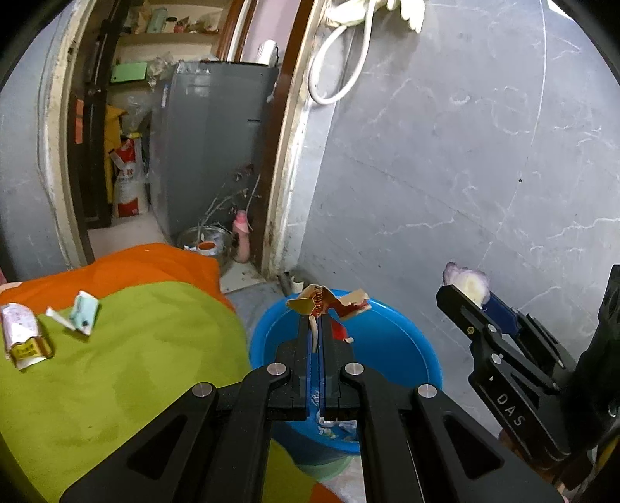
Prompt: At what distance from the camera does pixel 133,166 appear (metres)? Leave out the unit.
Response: 1.019

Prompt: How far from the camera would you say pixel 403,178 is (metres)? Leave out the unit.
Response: 0.568

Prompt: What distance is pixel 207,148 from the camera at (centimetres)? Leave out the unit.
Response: 84.3

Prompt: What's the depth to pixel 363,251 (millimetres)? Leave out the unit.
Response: 735

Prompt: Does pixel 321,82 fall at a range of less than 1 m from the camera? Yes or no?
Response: Yes

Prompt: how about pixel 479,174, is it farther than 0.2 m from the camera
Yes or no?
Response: Yes

